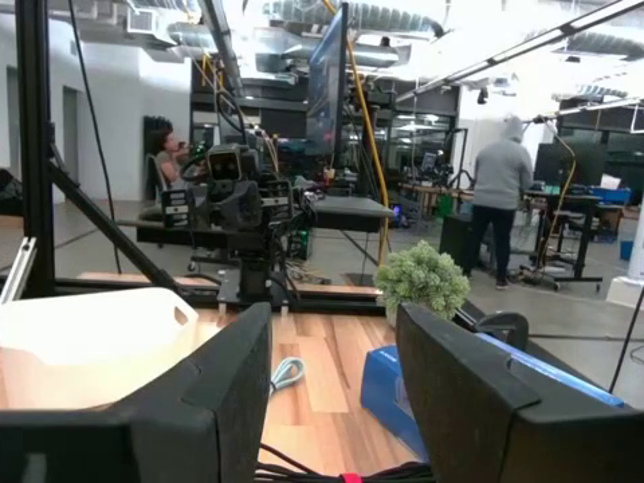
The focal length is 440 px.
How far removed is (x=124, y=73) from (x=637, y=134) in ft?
19.98

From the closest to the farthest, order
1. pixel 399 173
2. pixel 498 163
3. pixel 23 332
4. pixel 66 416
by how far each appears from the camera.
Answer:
1. pixel 66 416
2. pixel 23 332
3. pixel 498 163
4. pixel 399 173

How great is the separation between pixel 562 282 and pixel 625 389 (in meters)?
2.10

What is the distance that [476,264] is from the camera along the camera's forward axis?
4.38m

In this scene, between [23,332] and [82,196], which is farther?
[82,196]

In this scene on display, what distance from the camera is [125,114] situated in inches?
200.65

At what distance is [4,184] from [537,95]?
18.036 ft

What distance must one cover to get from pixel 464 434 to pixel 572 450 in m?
0.03

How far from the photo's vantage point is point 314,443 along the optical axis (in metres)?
0.42

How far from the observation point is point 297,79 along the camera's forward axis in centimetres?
506.3

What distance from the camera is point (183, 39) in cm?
468.8

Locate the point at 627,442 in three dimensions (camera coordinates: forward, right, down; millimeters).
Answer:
(44, 30, 20)

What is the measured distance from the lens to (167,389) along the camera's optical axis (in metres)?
0.06

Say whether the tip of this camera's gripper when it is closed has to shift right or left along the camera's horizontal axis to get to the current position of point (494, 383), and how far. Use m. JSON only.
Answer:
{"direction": "right", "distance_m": 0.022}

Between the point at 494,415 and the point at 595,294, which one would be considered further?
the point at 595,294

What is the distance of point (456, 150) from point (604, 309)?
8.025ft

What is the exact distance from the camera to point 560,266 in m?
4.38

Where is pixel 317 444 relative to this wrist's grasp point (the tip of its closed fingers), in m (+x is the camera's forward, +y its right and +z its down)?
(0.307, -0.010, 0.178)

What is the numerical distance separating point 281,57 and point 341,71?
14.097 feet

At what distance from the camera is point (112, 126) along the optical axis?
16.746 feet

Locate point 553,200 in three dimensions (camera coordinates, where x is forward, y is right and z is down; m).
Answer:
(4.112, 2.140, -0.379)

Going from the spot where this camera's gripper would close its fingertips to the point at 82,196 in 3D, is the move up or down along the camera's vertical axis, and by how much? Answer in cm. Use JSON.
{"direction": "up", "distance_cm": 9.3}

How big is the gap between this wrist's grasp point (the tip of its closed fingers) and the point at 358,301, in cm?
70.3

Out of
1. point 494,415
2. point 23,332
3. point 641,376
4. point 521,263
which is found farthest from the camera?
point 521,263

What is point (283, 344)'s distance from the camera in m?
0.63

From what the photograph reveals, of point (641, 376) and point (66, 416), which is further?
point (641, 376)

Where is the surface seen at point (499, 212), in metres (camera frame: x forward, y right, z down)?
(3.865, 1.549, -0.252)
